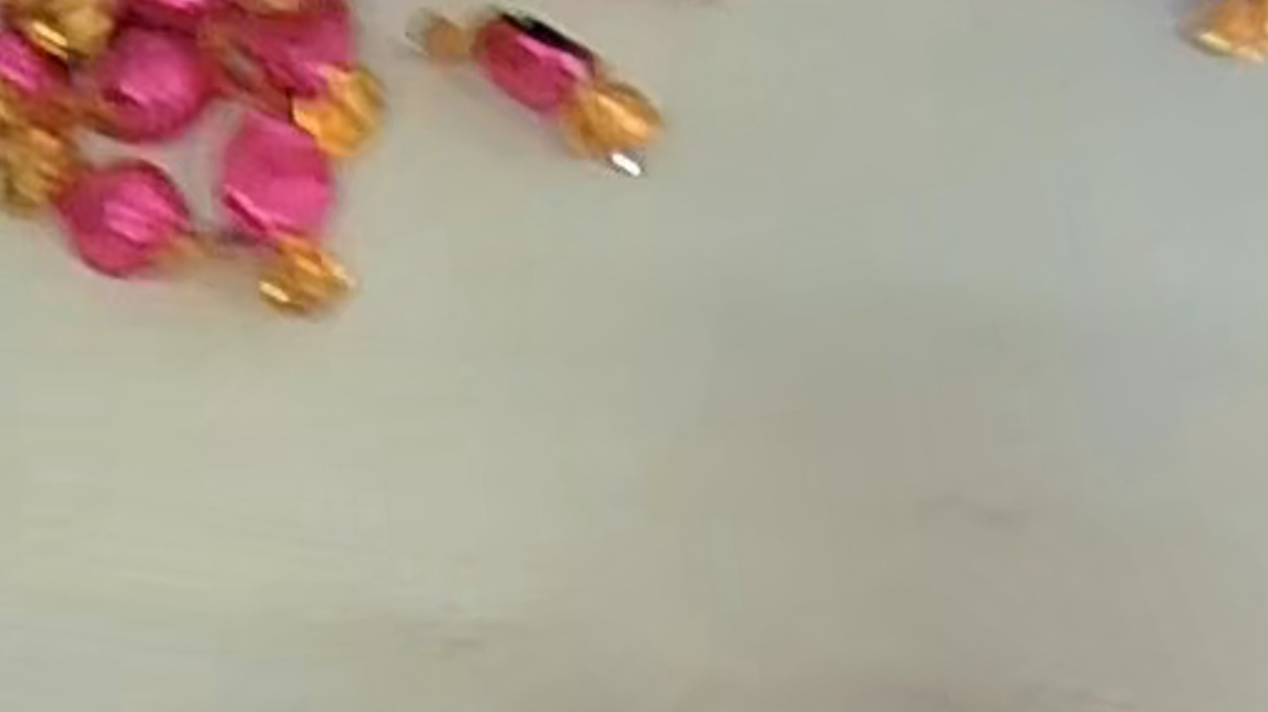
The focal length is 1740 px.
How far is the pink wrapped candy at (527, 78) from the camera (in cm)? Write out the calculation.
Edge pixels: (418, 23), (643, 168)
Actual size ≈ 6.9 cm
Size in the image = √((643 − 418)² + (168 − 23)²) = 268 px
Distance = focal length × actual size / size in the image = 1740 × 6.9 / 268 = 44.8 cm
